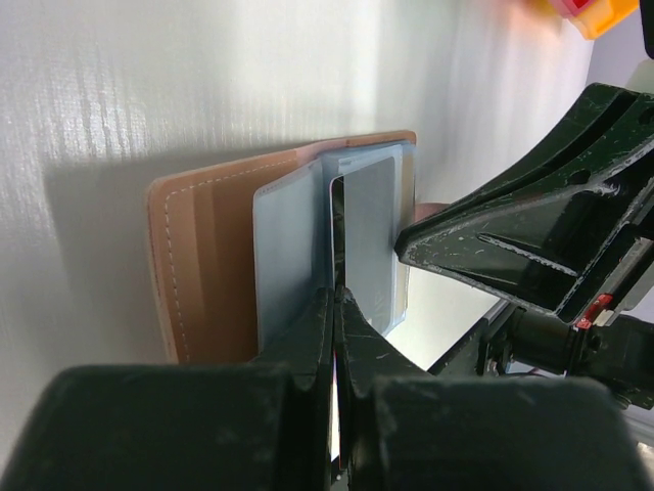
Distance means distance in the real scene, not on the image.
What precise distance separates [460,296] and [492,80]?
0.166 m

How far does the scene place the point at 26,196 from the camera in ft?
0.272

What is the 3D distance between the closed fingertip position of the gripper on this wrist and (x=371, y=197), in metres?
0.044

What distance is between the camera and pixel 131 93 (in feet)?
0.312

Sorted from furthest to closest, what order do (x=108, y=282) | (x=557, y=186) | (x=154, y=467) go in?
1. (x=557, y=186)
2. (x=108, y=282)
3. (x=154, y=467)

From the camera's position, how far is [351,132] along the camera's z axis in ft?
0.546

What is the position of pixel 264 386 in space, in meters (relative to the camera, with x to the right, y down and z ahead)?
(-0.006, 0.012, 0.034)

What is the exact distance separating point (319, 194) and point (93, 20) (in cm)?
7.8

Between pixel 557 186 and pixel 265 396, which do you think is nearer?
pixel 265 396

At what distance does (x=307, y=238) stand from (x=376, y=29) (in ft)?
0.319

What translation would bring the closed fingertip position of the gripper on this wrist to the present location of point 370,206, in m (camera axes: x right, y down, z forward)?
(0.015, -0.035, 0.014)

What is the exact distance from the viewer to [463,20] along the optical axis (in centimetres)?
22.8

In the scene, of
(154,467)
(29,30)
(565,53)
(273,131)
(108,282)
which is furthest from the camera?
(565,53)

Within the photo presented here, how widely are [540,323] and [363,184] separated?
0.378m

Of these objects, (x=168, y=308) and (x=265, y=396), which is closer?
(x=265, y=396)

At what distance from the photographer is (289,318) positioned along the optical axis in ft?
0.436

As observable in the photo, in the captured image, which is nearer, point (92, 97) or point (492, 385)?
point (492, 385)

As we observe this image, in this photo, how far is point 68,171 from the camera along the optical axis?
0.289 ft

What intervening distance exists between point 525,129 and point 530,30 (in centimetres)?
8.6

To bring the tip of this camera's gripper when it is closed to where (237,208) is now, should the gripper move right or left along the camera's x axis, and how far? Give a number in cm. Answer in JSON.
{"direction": "left", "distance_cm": 2.8}

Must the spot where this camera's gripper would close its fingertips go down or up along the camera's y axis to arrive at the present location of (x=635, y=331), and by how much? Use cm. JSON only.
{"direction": "down", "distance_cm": 6.4}

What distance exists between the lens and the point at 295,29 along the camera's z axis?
0.431 feet

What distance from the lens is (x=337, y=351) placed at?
8.9cm

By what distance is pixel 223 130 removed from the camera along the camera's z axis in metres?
0.118

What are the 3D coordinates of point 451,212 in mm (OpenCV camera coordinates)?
(55, -16, 184)

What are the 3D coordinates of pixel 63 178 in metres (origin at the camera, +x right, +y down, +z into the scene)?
(-0.060, -0.015, 0.088)
